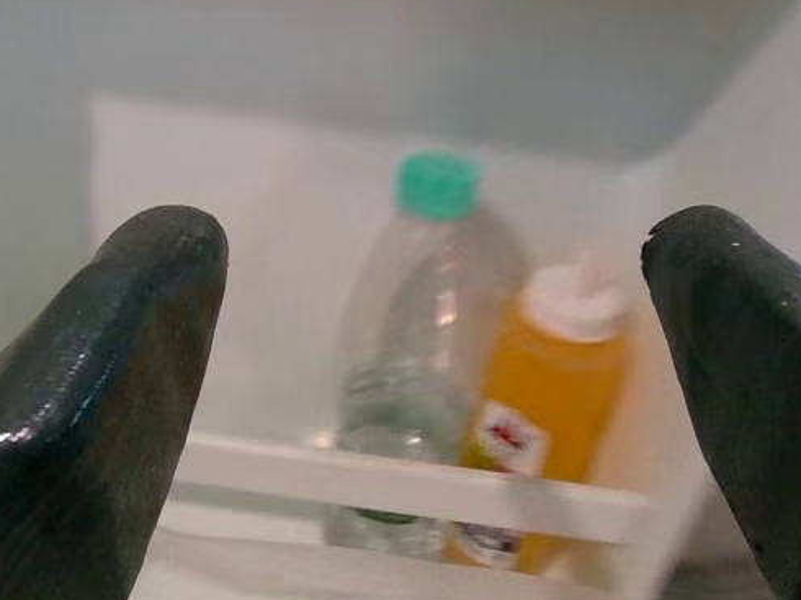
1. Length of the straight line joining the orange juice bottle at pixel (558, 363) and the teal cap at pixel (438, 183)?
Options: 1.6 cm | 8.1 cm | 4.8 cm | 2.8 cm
8.1 cm
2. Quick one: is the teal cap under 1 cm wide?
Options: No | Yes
No
